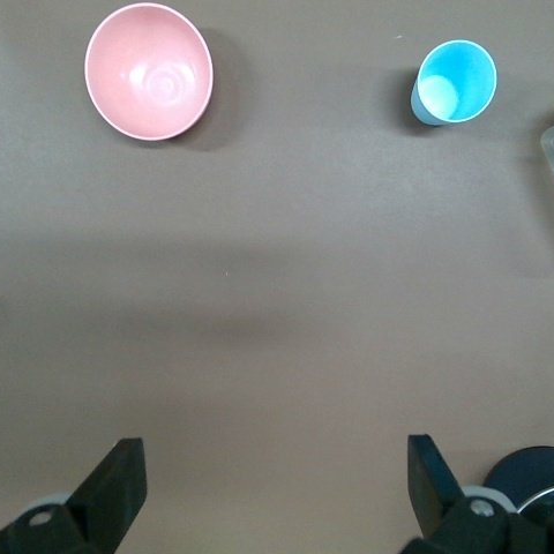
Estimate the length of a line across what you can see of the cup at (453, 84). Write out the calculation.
Real span ≈ 8.8 cm
Opposite edges: (453, 40), (453, 122)
Span in pixels = 122 − 40 = 82 px
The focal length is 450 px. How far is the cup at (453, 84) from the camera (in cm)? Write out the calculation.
Depth = focal length × real span ÷ span in pixels = 450 × 8.8 ÷ 82 = 48.3 cm
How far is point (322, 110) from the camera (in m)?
0.51
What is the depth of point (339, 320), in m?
0.55
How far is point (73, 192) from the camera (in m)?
0.53
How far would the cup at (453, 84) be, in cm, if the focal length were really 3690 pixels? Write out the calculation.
Depth = focal length × real span ÷ span in pixels = 3690 × 8.8 ÷ 82 = 396.0 cm
